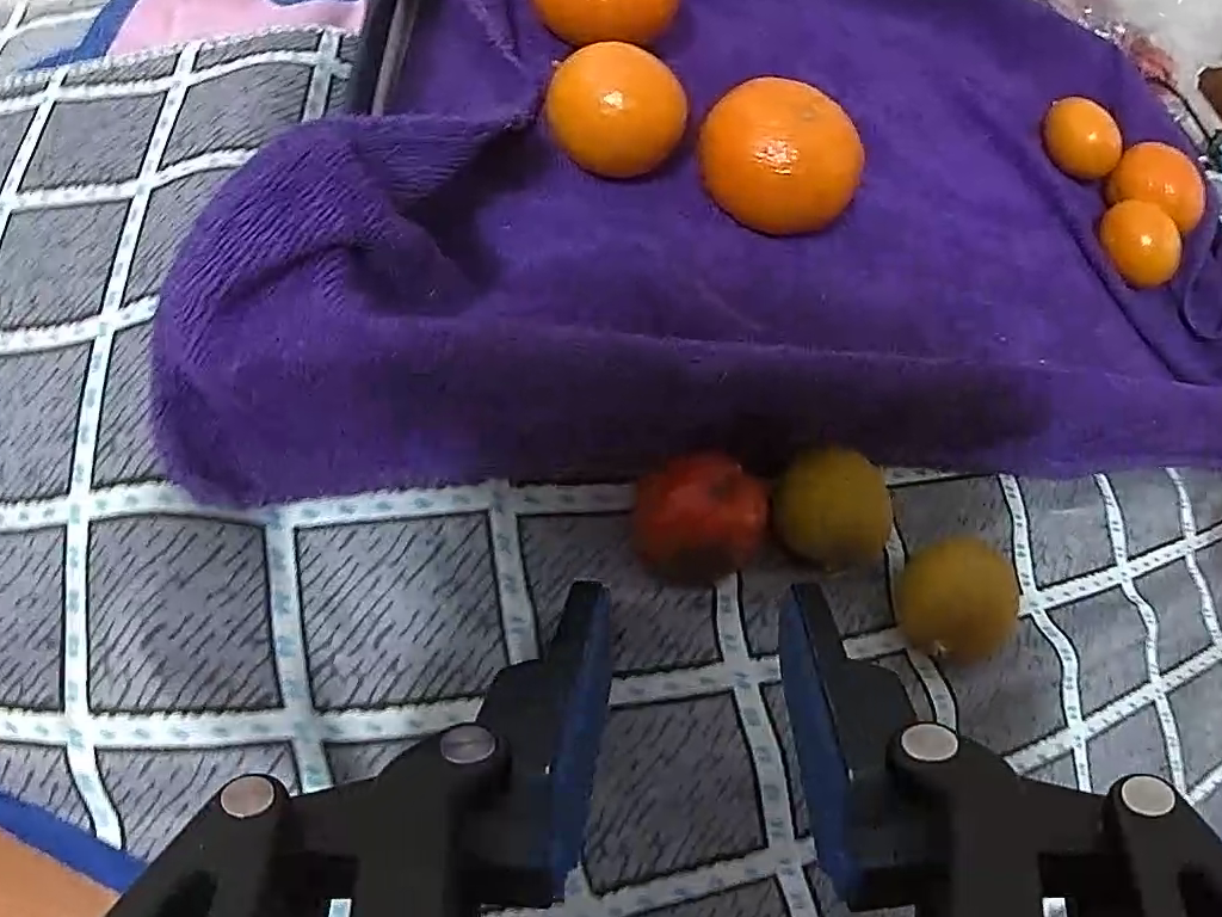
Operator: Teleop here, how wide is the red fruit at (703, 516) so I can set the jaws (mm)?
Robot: 25 millimetres
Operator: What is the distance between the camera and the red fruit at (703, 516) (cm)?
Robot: 12.5 centimetres
